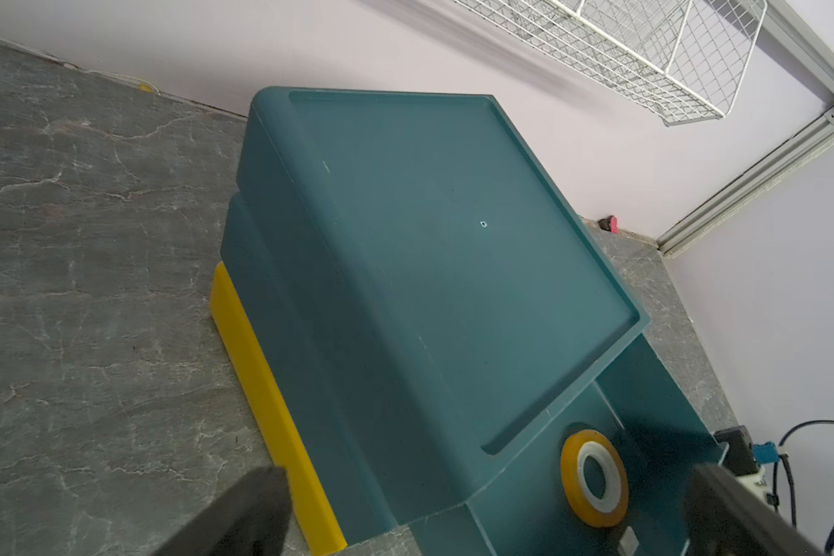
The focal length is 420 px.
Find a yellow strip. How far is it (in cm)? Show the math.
Location: (317, 519)
Edges: (214, 279), (331, 553)
Apparent size = √((331 − 214)² + (553 − 279)²) = 298 px
True size ≈ 19.8 cm
Distance = focal length × true size / apparent size = 420 × 19.8 / 298 = 27.9 cm
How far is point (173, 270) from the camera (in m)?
0.357
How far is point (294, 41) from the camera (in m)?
0.451
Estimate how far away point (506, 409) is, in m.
0.189
